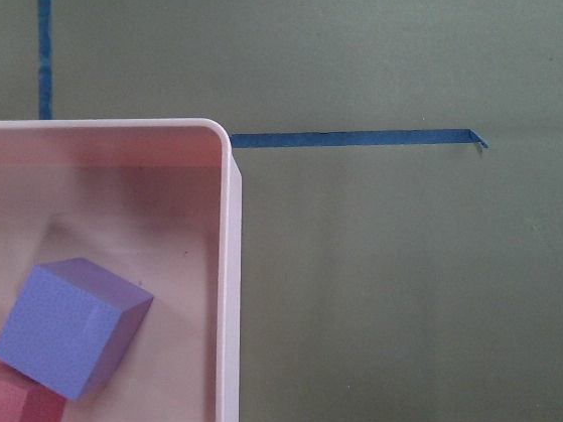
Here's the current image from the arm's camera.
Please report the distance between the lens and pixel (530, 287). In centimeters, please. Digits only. 32.2
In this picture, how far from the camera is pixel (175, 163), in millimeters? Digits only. 329
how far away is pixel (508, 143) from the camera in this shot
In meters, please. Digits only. 0.326
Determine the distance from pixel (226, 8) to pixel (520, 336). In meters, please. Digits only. 0.314
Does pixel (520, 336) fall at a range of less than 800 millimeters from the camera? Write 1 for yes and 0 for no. 1
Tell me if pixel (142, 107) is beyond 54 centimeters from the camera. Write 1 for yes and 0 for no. 0
